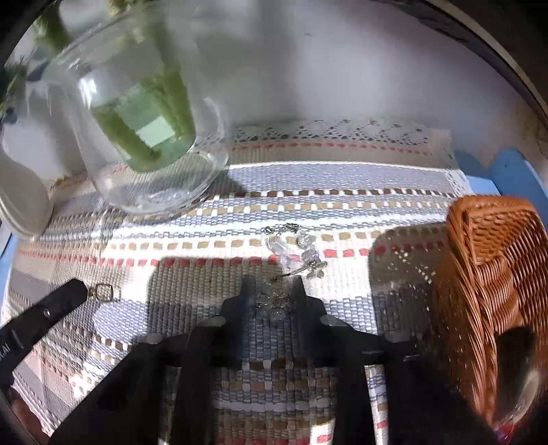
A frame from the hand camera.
- Which one is farther, camera-wise: pixel (114, 346) or pixel (392, 75)?
- Pixel (392, 75).
- Hey, which is nearer the camera, pixel (444, 184) or pixel (232, 241)?
- Pixel (232, 241).
- Which is nearer in depth, pixel (340, 229) or pixel (165, 357)?
- Pixel (165, 357).
- Need depth of pixel (276, 62) from the camera.
- 151 millimetres.
